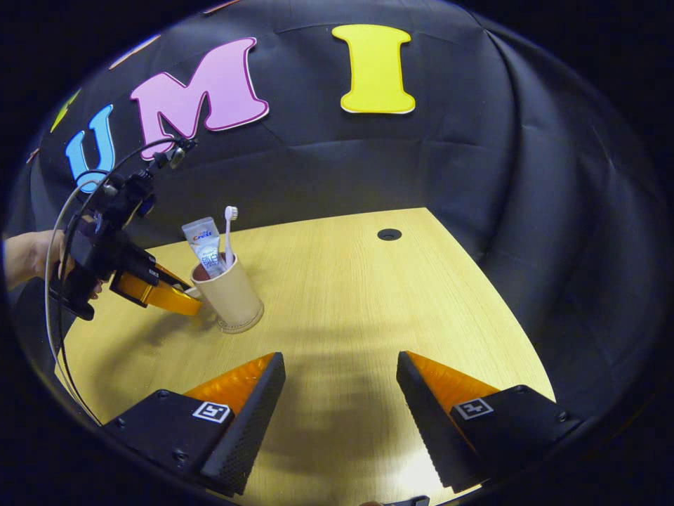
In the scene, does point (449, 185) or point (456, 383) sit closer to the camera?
point (456, 383)

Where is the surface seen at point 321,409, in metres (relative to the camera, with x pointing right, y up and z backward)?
(-0.016, -0.192, -0.189)

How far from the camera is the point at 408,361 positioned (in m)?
0.124

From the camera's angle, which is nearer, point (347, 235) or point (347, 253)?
point (347, 253)

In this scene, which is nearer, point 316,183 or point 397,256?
point 397,256

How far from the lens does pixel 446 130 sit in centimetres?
42.2

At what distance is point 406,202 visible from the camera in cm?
58.6

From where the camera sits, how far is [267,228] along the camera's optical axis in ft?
1.993

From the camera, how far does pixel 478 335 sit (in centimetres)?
24.1

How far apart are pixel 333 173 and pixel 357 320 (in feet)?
1.286

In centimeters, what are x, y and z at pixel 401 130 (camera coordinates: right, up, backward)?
(14.9, 32.0, -43.2)

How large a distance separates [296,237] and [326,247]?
97mm

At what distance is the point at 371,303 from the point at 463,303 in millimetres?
144

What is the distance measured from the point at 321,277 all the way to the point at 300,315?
9.8cm

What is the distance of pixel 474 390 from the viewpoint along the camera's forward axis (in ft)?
0.251

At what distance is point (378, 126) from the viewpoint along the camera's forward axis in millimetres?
426

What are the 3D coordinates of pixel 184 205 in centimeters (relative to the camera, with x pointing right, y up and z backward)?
(-43.7, 16.0, -53.2)

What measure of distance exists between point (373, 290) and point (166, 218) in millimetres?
658

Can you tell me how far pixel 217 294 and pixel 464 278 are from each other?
38.4 centimetres

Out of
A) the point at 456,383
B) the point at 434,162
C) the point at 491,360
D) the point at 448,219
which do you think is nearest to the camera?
the point at 456,383

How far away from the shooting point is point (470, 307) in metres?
0.286

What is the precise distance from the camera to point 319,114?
0.400m

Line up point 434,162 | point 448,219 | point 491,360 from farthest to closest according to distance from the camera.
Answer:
point 448,219
point 434,162
point 491,360
